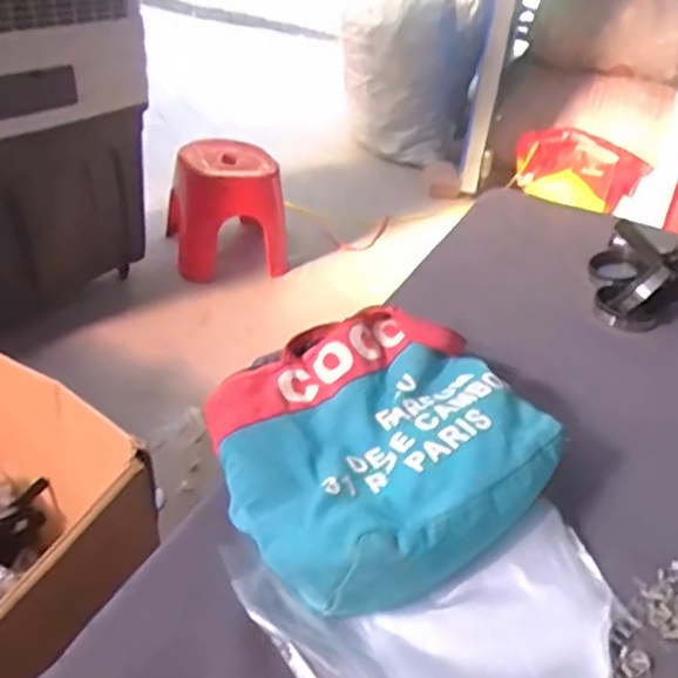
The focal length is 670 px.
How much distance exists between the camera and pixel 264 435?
49.8 cm

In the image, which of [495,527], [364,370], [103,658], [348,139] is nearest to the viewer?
[103,658]

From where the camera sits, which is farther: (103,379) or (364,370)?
(103,379)

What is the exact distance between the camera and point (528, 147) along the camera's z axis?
7.169ft

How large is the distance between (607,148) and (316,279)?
1148mm

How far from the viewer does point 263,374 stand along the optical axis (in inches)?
21.55

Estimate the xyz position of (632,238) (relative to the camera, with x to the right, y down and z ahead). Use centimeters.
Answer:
(36.0, -12.3, 82.2)

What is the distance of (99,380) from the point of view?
143.3cm

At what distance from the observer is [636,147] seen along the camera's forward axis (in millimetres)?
2321

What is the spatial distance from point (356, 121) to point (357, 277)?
848mm

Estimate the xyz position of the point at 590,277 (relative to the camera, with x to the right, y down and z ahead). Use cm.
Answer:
(31.0, -7.6, 82.7)

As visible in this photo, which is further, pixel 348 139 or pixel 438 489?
pixel 348 139

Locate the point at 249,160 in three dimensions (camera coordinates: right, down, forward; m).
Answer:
(-0.221, -0.441, 1.652)

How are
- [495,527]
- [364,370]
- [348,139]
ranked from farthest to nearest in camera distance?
[348,139], [364,370], [495,527]

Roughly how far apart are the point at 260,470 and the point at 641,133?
2258 millimetres

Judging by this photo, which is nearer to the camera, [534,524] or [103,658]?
[103,658]

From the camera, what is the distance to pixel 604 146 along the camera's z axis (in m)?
2.179

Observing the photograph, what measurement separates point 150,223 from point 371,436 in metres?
1.424

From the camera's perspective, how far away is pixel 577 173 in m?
2.191

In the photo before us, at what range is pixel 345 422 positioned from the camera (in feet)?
1.701

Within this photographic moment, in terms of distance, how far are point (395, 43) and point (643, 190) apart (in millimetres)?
922

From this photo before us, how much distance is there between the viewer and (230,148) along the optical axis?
159.8cm

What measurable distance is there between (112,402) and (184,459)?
31.9 cm
